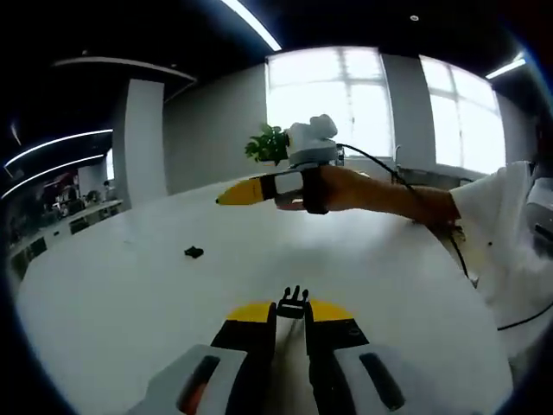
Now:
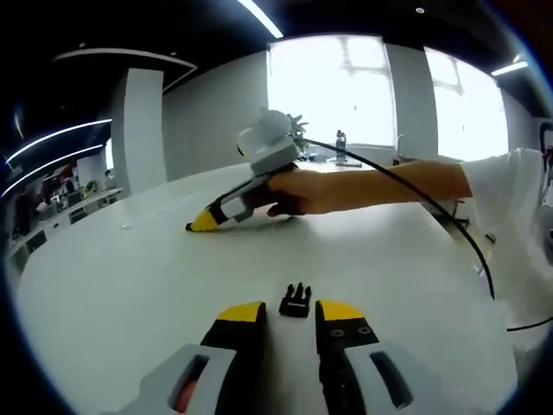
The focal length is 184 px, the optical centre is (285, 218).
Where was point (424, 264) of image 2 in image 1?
[417, 271]
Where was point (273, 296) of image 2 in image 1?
hidden
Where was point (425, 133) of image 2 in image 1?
[422, 142]
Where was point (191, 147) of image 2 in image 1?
[191, 160]
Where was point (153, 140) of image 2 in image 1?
[154, 152]
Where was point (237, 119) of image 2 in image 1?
[237, 133]
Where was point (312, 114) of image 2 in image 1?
hidden
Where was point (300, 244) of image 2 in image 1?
[298, 256]
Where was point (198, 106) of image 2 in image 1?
[198, 119]
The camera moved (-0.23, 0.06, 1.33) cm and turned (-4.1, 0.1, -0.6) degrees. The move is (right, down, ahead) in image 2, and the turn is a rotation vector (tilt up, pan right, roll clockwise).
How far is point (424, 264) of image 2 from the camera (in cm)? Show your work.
In image 1: (417, 271)
Lens distortion: too large to triangulate
Depth by eye ≈ 14.7 cm
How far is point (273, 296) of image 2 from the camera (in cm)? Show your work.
In image 1: hidden, so can't triangulate
Depth by eye ≈ 13.6 cm
